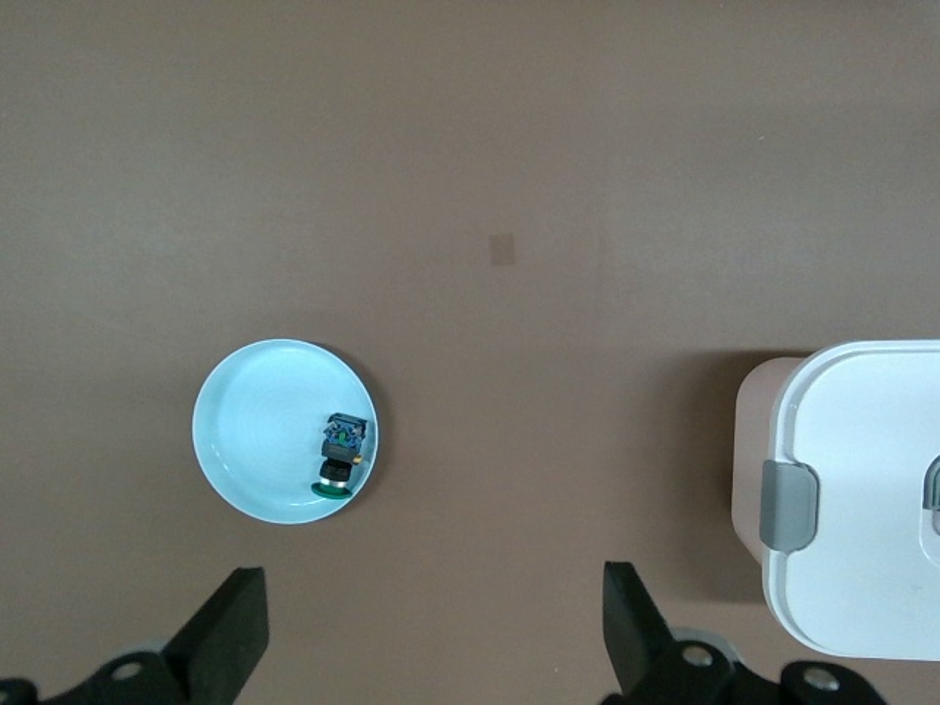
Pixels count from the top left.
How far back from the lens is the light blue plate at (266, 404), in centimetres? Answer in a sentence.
In camera coordinates, the light blue plate at (266, 404) has a depth of 57.1 cm.

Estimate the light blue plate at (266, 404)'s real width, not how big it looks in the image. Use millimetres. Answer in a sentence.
The true width of the light blue plate at (266, 404) is 185 mm.

